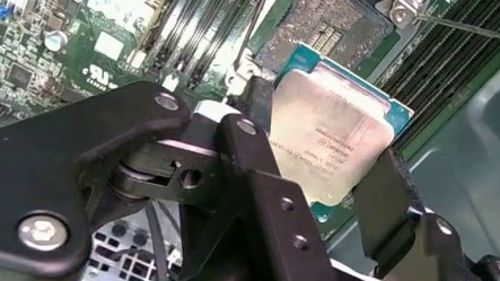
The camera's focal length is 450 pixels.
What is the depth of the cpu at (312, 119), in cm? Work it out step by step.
Real span ~ 4.3 cm
Edge pixels: (275, 87), (369, 169)
Span in pixels = sqrt((369 - 275)**2 + (169 - 87)**2) = 125 px
Distance = focal length * real span / span in pixels = 450 * 4.3 / 125 = 15.5 cm
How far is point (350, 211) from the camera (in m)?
0.308
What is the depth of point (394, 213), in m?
0.131
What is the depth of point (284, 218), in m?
0.083
